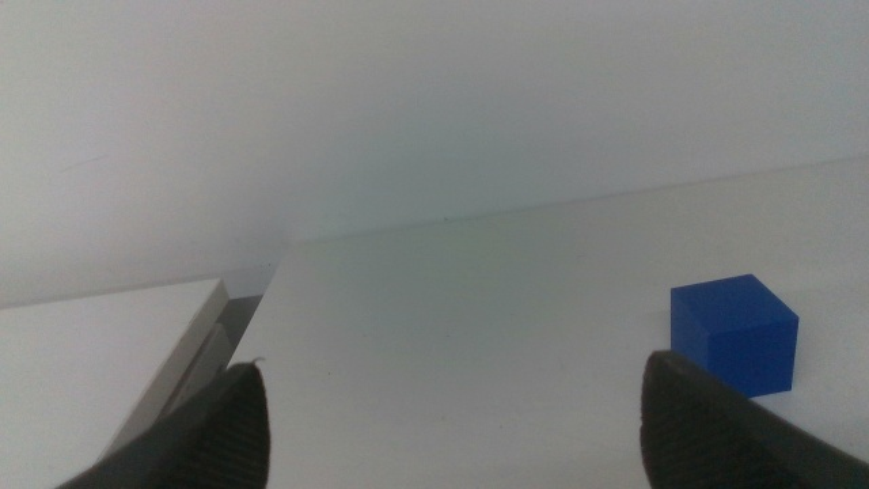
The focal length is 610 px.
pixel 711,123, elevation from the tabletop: 56 millimetres
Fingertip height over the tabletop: 189 millimetres
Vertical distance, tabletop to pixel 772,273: 0 millimetres
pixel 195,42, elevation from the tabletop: 214 millimetres
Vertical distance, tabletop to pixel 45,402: 0 millimetres
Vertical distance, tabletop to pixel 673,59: 124 millimetres
